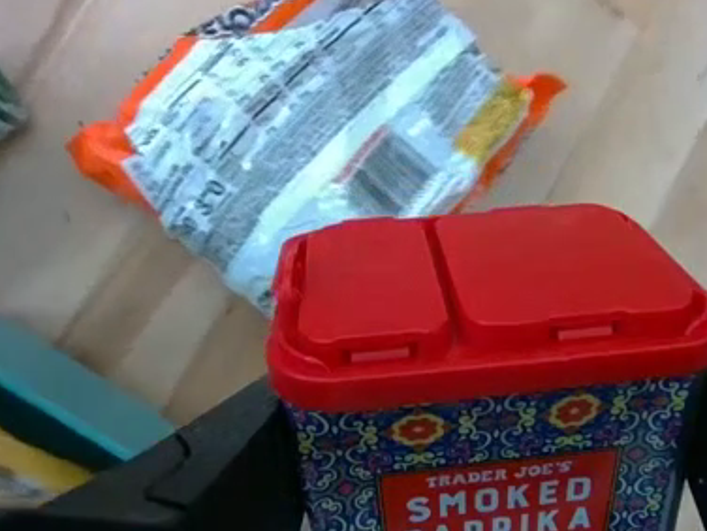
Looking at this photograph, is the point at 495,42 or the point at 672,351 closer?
the point at 672,351

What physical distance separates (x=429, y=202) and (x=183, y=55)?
91mm

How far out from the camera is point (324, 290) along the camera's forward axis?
0.293 feet

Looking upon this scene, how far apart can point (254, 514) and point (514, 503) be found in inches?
1.49

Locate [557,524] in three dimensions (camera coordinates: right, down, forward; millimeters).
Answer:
(31, 39, 89)

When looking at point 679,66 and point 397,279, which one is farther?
point 679,66

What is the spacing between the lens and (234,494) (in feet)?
0.227

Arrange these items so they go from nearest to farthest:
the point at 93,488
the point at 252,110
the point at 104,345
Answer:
the point at 93,488 → the point at 252,110 → the point at 104,345

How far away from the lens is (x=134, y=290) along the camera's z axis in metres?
0.235

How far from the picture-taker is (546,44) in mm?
241

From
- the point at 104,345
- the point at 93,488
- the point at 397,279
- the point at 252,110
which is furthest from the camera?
the point at 104,345

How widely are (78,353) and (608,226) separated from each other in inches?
7.90

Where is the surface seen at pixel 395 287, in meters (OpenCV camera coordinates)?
(0.006, 0.003, 0.088)

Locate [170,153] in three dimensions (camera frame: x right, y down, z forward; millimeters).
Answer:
(-56, -35, 198)

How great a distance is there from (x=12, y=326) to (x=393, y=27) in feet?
0.536

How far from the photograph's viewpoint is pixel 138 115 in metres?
0.201

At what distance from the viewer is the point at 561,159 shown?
24.3 centimetres

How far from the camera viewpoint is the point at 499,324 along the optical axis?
3.05 inches

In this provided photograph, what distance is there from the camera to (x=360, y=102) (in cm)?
20.1

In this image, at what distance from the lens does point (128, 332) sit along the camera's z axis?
0.773ft

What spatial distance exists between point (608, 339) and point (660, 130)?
0.205m

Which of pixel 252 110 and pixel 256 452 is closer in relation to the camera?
pixel 256 452

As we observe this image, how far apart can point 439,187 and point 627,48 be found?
113 mm
